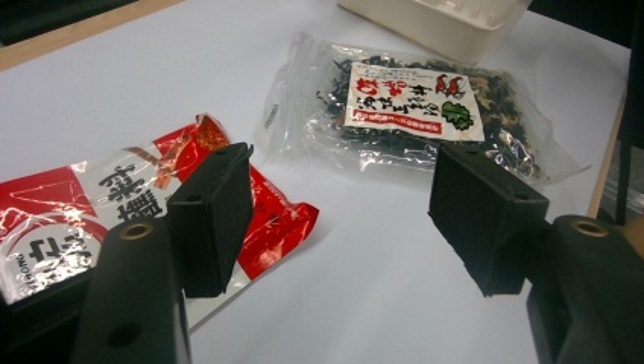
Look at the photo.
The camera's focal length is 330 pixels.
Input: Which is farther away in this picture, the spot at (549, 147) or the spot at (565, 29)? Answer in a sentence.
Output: In terms of distance to the camera, between the spot at (549, 147) and the spot at (565, 29) the larger belongs to the spot at (565, 29).
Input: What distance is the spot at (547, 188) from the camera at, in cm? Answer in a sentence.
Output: Looking through the camera, the spot at (547, 188) is about 29.0 centimeters away.
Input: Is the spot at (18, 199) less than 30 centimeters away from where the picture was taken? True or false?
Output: True
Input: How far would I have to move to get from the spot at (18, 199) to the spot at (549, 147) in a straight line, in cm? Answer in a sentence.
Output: The segment joining the spot at (18, 199) and the spot at (549, 147) has a length of 42.0 centimeters.
